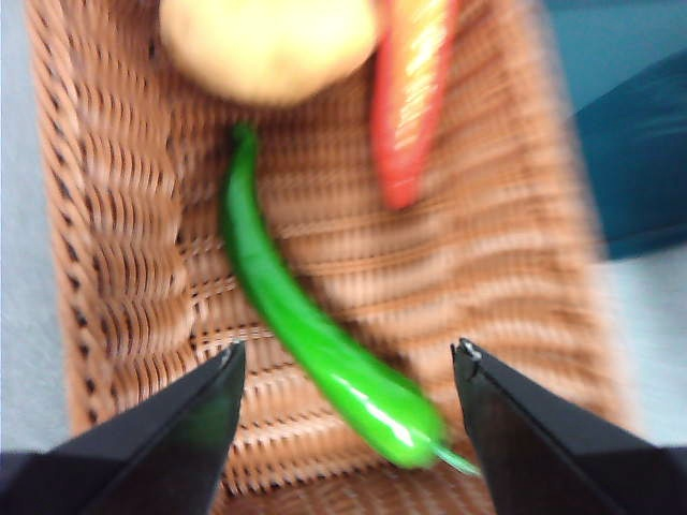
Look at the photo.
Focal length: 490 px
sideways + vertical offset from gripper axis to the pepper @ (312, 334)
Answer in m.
left 0.016 m, down 0.026 m

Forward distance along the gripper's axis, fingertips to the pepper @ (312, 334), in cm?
5.9 cm

